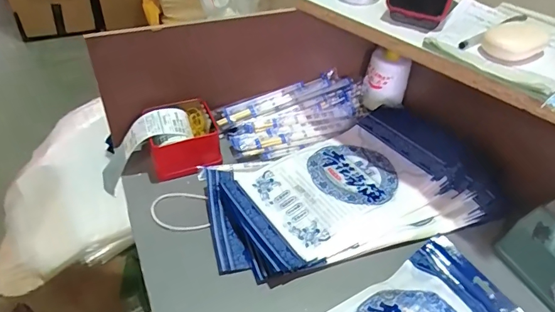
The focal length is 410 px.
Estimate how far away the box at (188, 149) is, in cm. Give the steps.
Edges: (174, 102), (192, 174)
Real span ≈ 10.8 cm
Apparent span = √((192 − 174)² + (174 − 102)²) = 74 px
Depth = focal length × real span / apparent span = 410 × 10.8 / 74 = 59.8 cm
